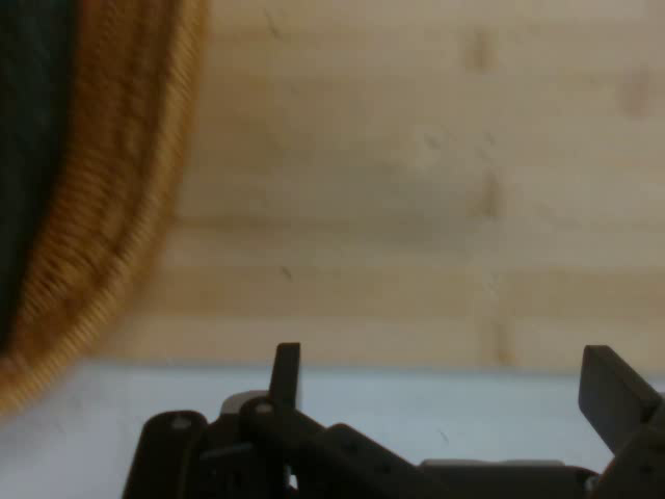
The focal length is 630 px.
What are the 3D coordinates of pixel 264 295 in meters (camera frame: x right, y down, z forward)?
(-0.032, 0.022, 0.296)

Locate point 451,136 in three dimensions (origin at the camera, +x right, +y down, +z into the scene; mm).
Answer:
(55, -52, 291)

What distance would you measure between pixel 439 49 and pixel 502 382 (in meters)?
0.16

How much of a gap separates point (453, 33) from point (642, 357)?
170mm

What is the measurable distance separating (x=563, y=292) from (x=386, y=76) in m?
0.13

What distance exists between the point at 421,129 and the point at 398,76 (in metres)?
0.03

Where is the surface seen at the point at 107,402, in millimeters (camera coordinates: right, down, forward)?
(-109, 75, 306)

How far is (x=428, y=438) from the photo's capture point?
0.963ft

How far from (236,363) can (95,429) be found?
0.08 metres

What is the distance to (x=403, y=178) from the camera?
0.958ft

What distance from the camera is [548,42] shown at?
11.40 inches

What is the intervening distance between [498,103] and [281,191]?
108mm

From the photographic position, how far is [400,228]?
291 millimetres

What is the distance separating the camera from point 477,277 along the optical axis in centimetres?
28.8

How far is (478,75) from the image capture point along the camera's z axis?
0.29 metres

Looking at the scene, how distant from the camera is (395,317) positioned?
11.44 inches

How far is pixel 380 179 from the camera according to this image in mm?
293

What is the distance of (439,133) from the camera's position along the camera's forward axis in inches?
11.48
